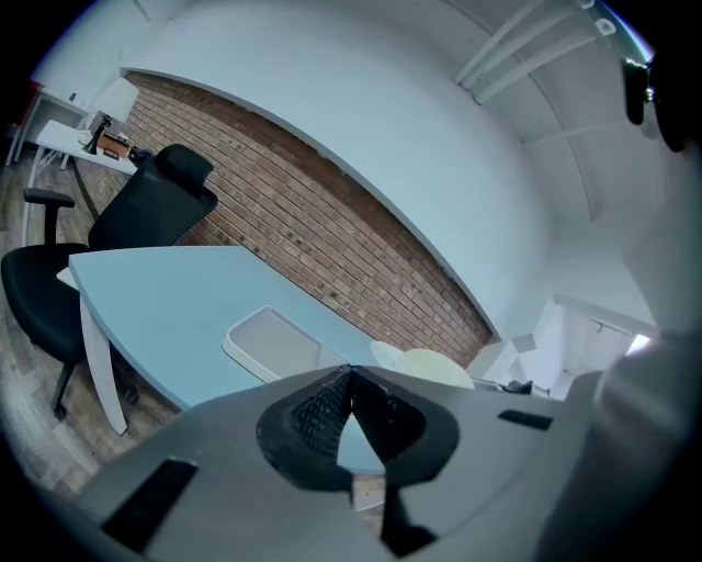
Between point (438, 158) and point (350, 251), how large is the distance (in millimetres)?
839

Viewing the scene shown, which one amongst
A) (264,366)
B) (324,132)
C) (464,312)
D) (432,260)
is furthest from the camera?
(464,312)

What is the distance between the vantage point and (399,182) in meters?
0.834

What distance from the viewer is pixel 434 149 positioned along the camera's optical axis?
82.8 centimetres

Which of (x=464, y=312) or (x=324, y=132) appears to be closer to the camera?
(x=324, y=132)

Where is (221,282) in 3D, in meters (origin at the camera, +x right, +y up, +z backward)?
(-0.417, -0.001, -0.448)

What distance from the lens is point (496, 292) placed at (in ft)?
3.714

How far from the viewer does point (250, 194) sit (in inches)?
32.69

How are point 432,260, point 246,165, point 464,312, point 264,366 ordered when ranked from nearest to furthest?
point 264,366
point 246,165
point 432,260
point 464,312

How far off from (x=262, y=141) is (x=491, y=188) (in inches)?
65.22

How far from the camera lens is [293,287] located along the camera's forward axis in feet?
3.011

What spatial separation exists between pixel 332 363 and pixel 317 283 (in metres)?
0.601

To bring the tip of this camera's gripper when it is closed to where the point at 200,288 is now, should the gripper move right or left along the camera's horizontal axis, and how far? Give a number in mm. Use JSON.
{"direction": "left", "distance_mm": 415}

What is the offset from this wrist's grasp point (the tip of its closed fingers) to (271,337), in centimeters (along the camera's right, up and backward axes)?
(-21.3, -8.7, -27.6)

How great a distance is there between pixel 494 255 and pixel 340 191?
1.236 meters

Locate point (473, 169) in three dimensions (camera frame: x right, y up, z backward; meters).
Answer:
(0.873, 0.815, -0.899)

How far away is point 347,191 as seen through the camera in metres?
0.932

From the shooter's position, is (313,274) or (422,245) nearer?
(313,274)

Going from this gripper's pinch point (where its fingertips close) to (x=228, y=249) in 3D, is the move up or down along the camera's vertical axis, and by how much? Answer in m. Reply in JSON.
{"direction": "up", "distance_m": 0.212}

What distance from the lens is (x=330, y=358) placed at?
1.609 ft

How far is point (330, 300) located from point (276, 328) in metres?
0.601

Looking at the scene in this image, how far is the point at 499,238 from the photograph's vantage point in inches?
41.08

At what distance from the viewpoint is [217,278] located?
0.452 meters

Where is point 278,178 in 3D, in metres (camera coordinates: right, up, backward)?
(-0.440, 0.620, -0.843)

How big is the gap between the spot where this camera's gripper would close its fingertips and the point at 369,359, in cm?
71.2

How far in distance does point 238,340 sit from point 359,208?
927mm

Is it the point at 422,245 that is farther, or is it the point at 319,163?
the point at 422,245
